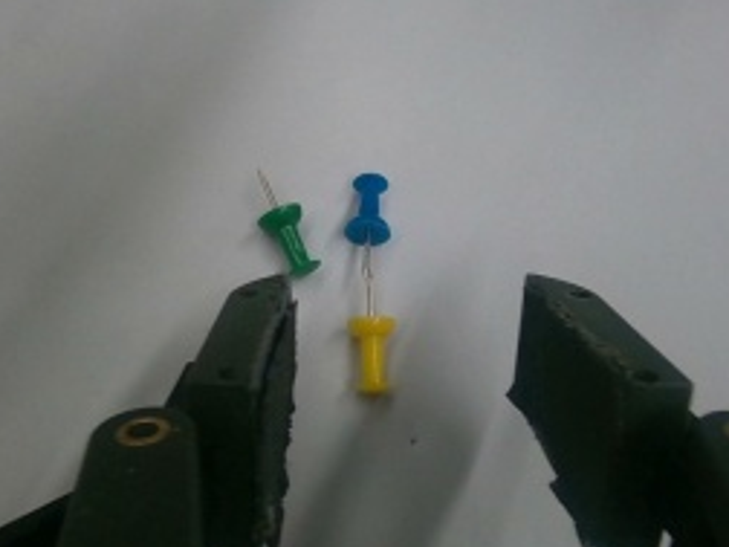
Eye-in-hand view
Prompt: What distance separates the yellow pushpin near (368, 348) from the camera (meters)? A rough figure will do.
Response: That's 0.12 meters.

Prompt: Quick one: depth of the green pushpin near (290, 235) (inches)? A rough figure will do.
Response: Somewhere near 5 inches.

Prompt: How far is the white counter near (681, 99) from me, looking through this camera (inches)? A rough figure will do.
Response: 6 inches or so.

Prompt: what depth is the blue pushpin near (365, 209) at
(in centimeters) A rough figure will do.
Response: 13 centimeters.

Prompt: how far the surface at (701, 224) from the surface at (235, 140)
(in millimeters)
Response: It comes to 107 millimeters.

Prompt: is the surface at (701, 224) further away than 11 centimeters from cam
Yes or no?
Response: Yes

